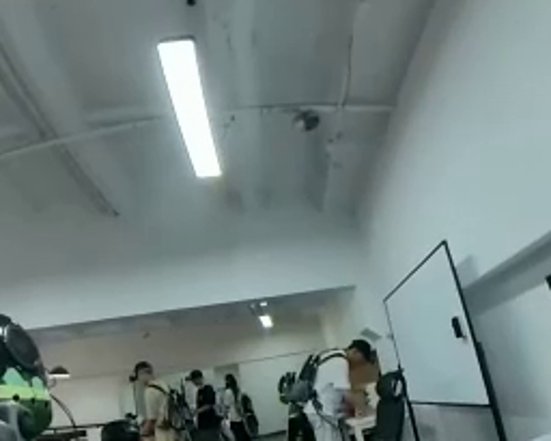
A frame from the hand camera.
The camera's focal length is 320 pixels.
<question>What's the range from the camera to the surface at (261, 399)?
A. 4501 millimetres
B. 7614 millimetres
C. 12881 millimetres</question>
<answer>A</answer>
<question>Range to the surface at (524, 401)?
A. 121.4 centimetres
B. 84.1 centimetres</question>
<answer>A</answer>
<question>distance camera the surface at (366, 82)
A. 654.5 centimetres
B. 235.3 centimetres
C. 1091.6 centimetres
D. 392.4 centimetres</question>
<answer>B</answer>
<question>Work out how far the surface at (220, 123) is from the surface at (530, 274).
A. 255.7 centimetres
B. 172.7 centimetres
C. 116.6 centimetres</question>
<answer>A</answer>
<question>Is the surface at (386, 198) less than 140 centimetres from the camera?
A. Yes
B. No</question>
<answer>B</answer>
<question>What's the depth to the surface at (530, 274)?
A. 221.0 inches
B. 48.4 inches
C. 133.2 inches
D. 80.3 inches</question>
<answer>B</answer>
